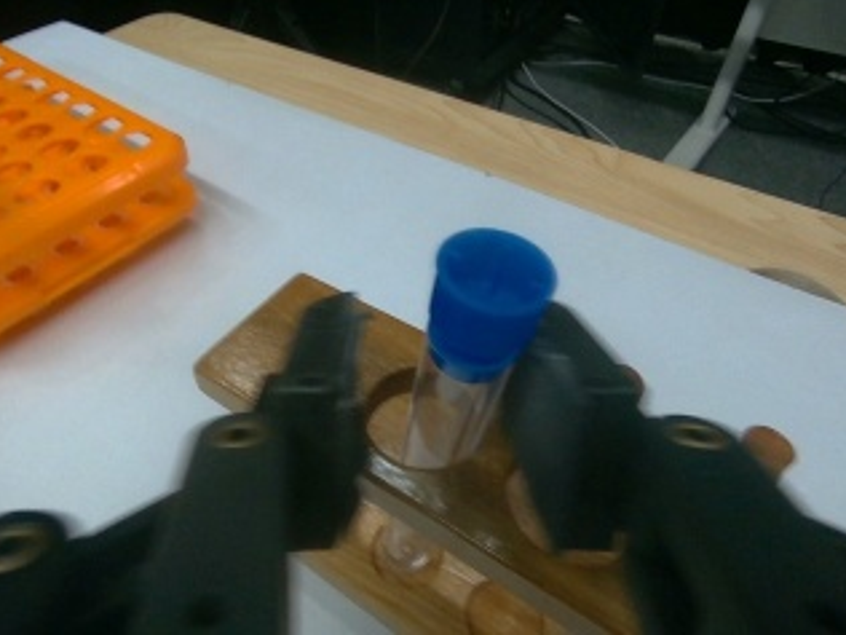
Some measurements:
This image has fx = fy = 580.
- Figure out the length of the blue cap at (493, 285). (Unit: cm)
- 1.8 cm
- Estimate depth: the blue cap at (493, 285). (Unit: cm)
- 6.6 cm
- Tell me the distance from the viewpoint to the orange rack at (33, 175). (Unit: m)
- 0.238 m
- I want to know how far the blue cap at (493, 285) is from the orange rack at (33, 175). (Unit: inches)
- 9.3 in
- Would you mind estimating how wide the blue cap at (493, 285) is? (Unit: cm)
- 1.2 cm
